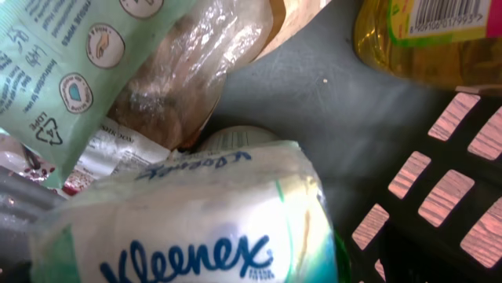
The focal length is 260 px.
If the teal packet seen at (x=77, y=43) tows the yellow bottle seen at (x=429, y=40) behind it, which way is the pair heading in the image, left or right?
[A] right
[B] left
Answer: [B] left
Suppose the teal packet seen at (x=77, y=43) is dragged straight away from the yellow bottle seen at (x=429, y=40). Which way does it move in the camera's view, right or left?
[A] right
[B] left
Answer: [B] left
